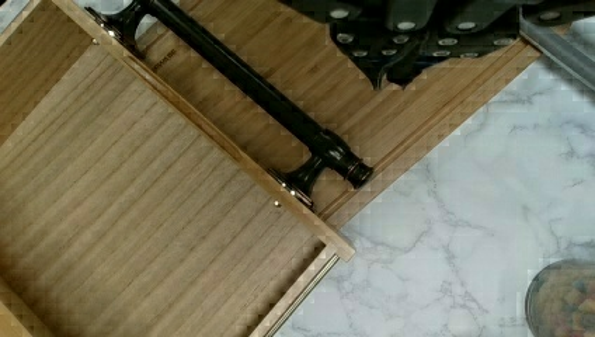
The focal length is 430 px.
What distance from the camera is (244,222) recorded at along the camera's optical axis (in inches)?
16.99

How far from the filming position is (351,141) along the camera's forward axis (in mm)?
435

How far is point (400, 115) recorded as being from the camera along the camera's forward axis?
43.2 cm

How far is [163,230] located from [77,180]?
0.110 meters

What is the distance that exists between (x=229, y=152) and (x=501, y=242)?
0.273 m

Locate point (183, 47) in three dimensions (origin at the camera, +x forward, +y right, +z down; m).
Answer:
(0.468, -0.131, -0.126)

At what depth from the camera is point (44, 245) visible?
17.96 inches

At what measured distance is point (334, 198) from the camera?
1.398 ft

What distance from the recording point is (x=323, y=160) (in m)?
0.371

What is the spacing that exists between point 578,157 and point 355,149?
214 millimetres

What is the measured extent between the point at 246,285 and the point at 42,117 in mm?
287

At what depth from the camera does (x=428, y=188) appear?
1.418 feet

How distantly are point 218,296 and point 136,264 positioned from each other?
3.57 inches

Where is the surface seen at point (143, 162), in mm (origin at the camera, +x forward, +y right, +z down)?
(452, -167, -2)

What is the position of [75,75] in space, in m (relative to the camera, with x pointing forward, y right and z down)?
(0.473, -0.249, -0.096)

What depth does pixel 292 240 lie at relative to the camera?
42.3 centimetres

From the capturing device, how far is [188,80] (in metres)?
0.463

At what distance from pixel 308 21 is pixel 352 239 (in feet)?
0.755
